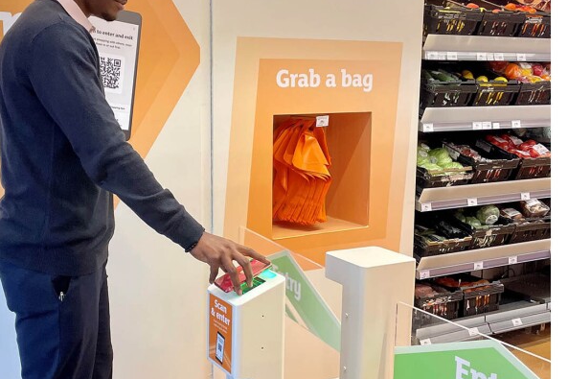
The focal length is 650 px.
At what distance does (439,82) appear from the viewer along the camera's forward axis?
3.77m

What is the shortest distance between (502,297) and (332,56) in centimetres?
236

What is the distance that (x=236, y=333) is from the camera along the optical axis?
1.58m

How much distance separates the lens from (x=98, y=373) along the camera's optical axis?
80.3 inches

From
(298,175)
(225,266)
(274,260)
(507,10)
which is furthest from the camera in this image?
(507,10)

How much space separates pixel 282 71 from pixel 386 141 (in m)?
0.75

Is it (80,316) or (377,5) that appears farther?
(377,5)

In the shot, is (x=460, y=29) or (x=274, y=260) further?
(x=460, y=29)

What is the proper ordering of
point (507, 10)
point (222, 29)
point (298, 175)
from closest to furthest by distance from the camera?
1. point (222, 29)
2. point (298, 175)
3. point (507, 10)

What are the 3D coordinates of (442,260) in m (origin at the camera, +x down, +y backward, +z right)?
(0.41, -4.03, 0.92)

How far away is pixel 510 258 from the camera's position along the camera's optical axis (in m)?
4.40

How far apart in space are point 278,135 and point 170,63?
0.88 meters

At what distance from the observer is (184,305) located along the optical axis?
294 centimetres

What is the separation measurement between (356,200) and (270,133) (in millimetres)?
719

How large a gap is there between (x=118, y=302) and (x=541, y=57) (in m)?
3.17

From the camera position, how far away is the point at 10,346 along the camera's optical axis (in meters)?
2.52

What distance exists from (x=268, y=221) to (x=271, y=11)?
3.24ft

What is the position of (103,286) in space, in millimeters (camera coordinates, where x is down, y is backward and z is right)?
(301, -2015, -560)

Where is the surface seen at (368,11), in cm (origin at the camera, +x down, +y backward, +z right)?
(-89, -324, 42)

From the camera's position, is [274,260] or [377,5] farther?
[377,5]

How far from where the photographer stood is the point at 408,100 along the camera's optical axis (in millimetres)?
3507

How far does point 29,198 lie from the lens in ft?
5.56

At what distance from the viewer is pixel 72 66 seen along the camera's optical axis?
1603 mm
